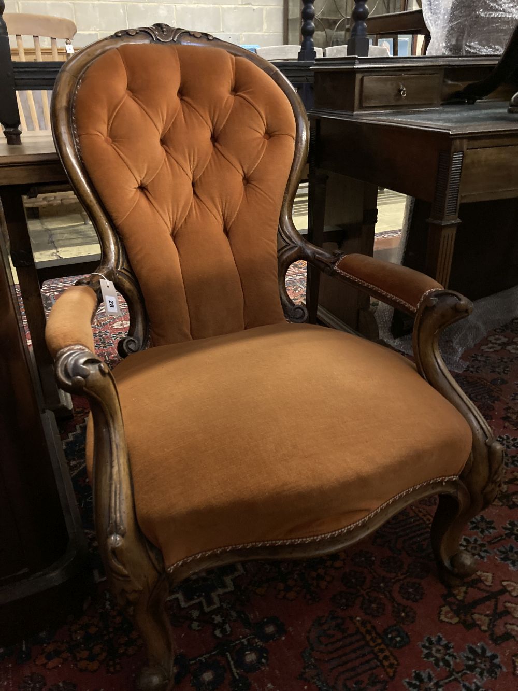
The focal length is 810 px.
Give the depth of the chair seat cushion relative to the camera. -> 1.18 m
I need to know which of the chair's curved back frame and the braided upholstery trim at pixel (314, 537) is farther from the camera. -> the chair's curved back frame
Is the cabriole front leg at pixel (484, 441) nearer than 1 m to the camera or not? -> no
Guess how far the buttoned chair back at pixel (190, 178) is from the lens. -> 1.56 m
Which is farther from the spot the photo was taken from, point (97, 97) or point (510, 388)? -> point (510, 388)
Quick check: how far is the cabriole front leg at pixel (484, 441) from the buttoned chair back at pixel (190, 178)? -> 0.74 m
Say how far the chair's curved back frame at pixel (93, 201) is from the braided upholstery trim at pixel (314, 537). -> 0.72 m
